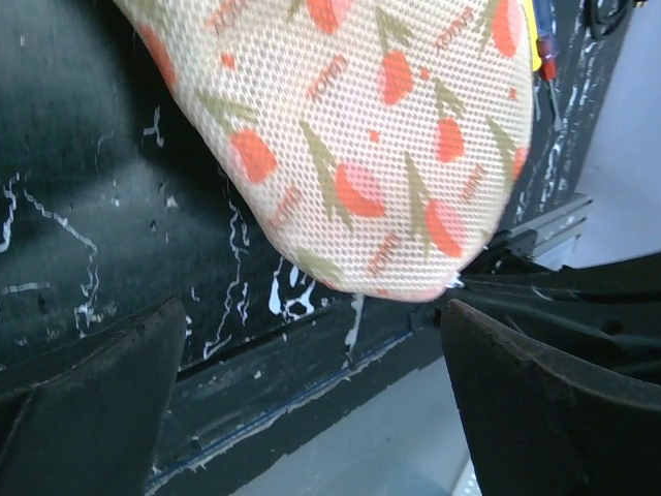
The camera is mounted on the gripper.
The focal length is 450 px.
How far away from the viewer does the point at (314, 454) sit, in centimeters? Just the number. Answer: 38.2
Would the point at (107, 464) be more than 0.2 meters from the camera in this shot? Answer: no
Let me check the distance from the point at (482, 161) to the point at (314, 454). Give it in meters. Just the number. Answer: 0.285
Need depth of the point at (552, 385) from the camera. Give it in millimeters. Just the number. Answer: 80
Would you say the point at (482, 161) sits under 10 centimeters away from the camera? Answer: no
